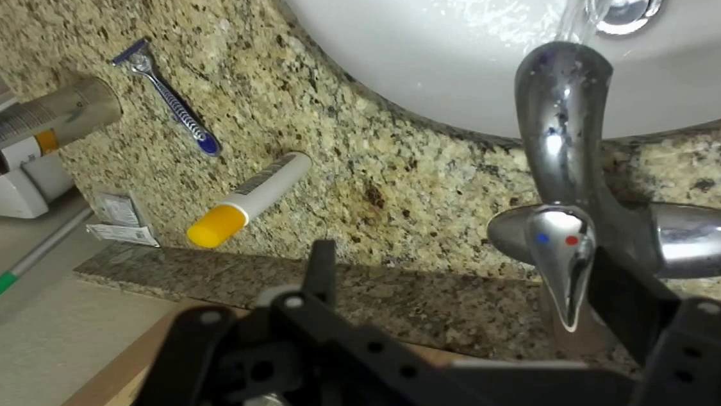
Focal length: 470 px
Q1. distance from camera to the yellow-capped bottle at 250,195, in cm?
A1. around 36.0 cm

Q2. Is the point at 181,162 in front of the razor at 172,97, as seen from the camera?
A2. no

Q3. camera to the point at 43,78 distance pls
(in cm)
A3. around 60.2 cm

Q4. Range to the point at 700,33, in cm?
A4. around 32.7 cm

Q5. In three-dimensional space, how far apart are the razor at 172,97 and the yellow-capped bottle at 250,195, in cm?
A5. around 17.0 cm

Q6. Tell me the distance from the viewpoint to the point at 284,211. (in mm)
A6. around 471 mm

